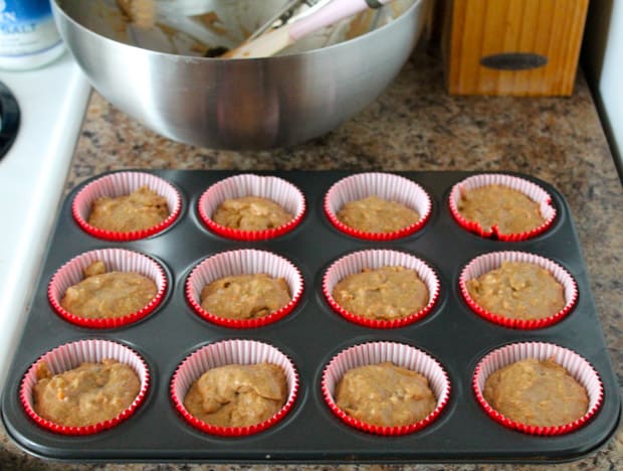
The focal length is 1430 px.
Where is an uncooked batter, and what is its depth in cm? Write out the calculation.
Pixel: (537, 394)
Opposite edges: (484, 384), (588, 402)
Span in pixels = √((588 - 484)² + (402 - 384)²) = 106 px
Physical span ≈ 5.6 cm
Depth = focal length · physical span / span in pixels = 1430 · 5.6 / 106 = 75.5 cm
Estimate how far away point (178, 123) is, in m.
0.879
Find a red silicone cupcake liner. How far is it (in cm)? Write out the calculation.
Pixel: (541, 354)
Opposite edges: (474, 371), (603, 390)
Span in pixels = √((603 - 474)² + (390 - 371)²) = 130 px
Physical span ≈ 7.1 cm
Depth = focal length · physical span / span in pixels = 1430 · 7.1 / 130 = 78.1 cm
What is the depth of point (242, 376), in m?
0.770
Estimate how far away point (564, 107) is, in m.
0.997
